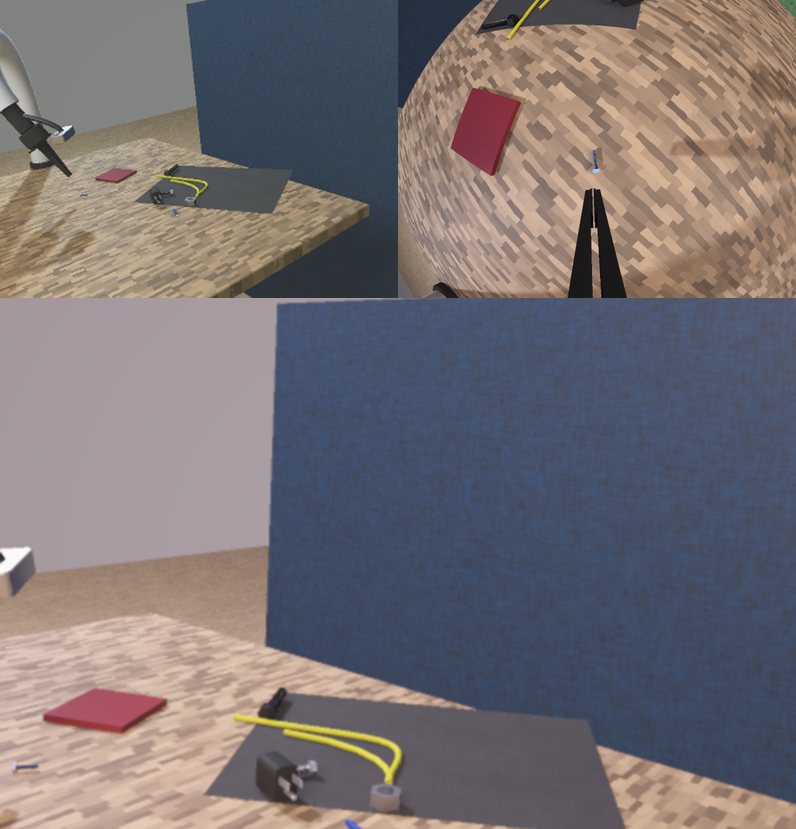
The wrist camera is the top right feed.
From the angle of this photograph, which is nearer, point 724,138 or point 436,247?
point 724,138

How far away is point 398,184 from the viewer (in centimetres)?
23.1

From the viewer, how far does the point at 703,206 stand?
156mm

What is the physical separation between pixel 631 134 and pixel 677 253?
0.137m

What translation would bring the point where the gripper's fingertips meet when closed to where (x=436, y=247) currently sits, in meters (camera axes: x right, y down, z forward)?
(-0.292, 0.153, 0.089)

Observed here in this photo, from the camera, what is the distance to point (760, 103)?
0.513 ft

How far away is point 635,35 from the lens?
0.613 ft

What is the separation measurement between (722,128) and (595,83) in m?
0.150

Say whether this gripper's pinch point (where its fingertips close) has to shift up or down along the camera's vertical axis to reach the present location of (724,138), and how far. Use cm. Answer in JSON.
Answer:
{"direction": "up", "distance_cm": 4.0}

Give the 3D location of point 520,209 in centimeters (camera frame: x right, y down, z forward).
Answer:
(-8.6, 6.9, 18.1)

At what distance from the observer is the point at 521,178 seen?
0.606 ft

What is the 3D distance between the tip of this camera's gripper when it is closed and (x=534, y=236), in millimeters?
118

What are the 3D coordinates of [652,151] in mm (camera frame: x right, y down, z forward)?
(55, 2, 170)

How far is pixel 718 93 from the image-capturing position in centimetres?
16.6

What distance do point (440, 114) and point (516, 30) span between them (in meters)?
0.189

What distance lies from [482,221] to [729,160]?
30.5cm

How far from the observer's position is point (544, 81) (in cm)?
19.4

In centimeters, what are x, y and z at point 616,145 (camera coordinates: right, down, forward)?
(1.9, -0.3, 17.5)

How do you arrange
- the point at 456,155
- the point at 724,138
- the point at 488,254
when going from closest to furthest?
the point at 724,138 → the point at 488,254 → the point at 456,155

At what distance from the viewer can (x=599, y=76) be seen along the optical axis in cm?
18.6

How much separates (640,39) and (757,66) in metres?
0.176

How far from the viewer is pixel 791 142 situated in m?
0.142

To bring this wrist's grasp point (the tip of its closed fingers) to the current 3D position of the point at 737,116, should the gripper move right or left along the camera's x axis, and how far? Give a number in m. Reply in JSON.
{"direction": "right", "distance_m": 0.165}

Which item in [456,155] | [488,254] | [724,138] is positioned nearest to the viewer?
[724,138]

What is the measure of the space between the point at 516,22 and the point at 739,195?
38.5cm

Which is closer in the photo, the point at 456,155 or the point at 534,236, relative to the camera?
the point at 534,236
